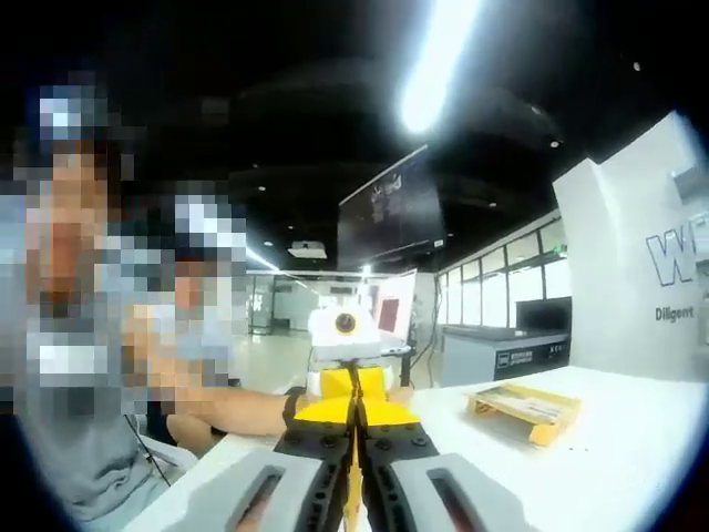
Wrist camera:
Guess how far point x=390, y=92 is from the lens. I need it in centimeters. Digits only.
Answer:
143.3
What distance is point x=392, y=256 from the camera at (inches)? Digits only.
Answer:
30.2
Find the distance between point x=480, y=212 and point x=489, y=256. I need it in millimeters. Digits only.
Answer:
1697
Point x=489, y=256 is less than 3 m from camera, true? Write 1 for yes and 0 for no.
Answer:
0
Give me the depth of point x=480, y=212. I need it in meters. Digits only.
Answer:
3.241
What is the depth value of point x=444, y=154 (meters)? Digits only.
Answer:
2.129
